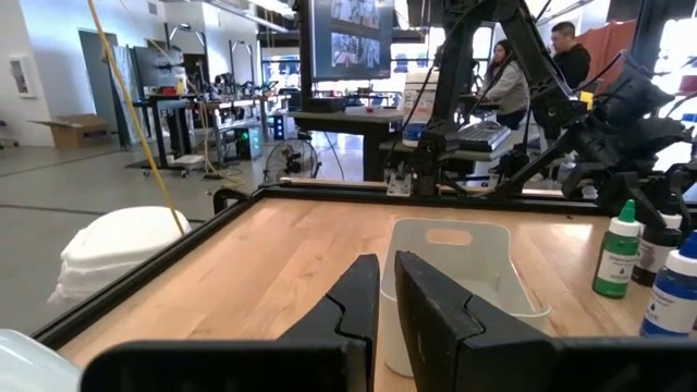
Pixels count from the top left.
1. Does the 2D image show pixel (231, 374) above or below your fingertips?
below
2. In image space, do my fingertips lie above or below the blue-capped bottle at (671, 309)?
above
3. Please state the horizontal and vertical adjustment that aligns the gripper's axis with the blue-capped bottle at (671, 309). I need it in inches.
right by 11.6; down by 6.2
